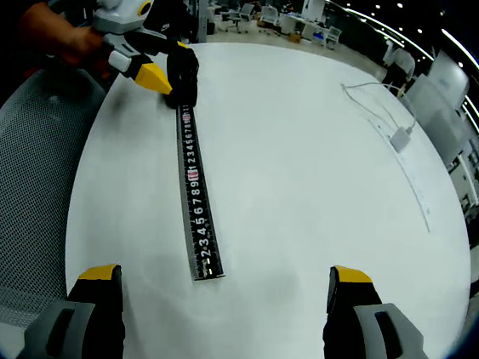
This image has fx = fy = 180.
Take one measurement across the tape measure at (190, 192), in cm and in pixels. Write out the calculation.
True size ≈ 2.5 cm
Edge pixels: (181, 194), (206, 189)
Apparent size = √((206 − 181)² + (194 − 189)²) = 25 px
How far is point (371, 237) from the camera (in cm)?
16.6
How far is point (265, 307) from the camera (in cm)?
12.7
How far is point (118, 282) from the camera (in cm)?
8.6
